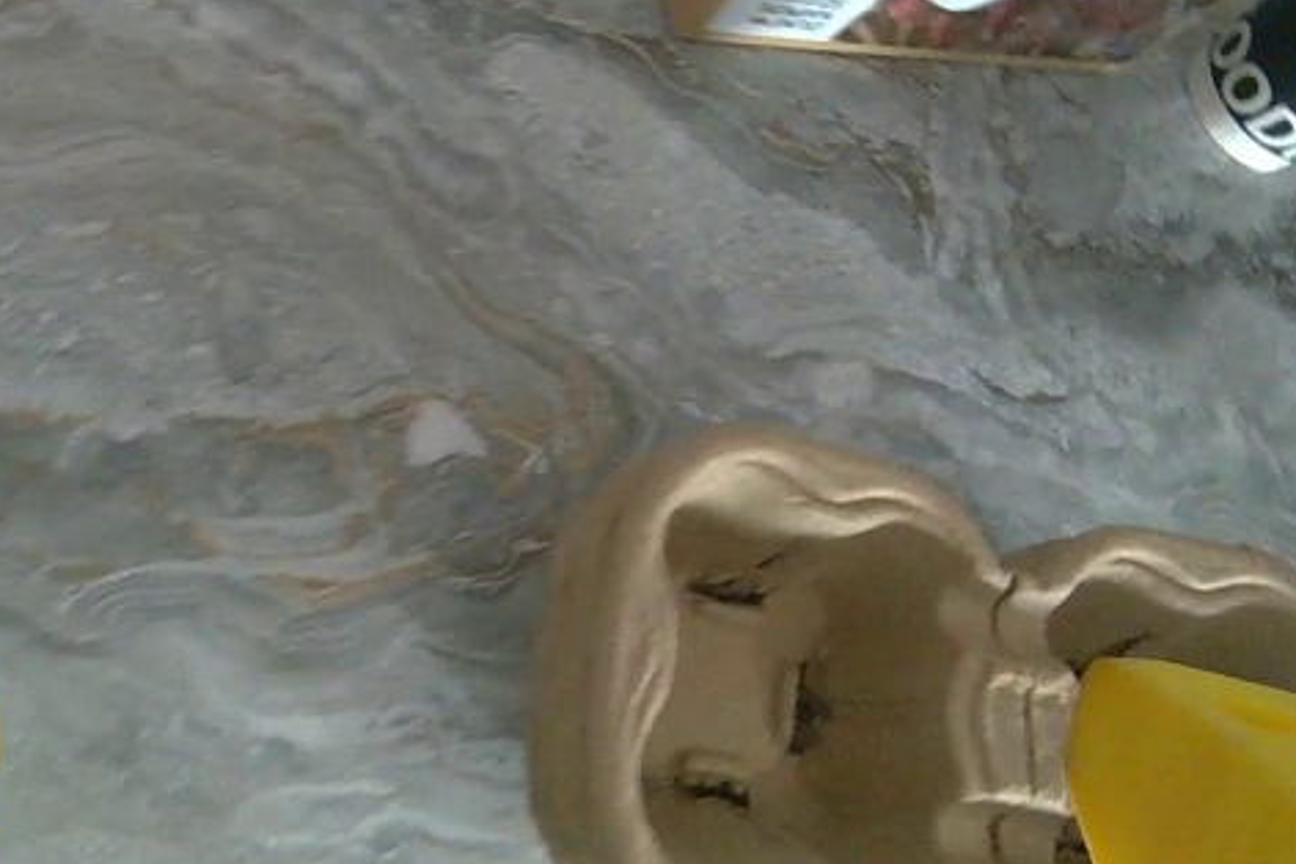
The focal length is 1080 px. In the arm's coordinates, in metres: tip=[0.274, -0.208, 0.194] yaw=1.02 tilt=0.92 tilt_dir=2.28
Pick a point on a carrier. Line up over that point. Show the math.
Carrier: pixel (829, 747)
Where the gripper would land: (243, 765)
Offset right in the picture: about 0.133 m
Offset up in the picture: about 0.004 m
Picture right, in the arm's axes = (cos(yaw), sin(yaw)) = (cos(1.02), sin(1.02)) = (0.523, 0.852)
Picture up, in the arm's axes = (-sin(yaw), cos(yaw)) = (-0.852, 0.523)
Move = offset right * picture right + offset up * picture up = 0.133 * (0.523, 0.852) + 0.004 * (-0.852, 0.523) = (0.066, 0.115) m
New position = tip + move = (0.274, -0.208) + (0.066, 0.115) = (0.340, -0.093) m
Length of the move = sqrt(0.066^2 + 0.115^2) = 0.133 m
Lined up before the move (within 0.02 m)? 0.133 >= 0.02, so no
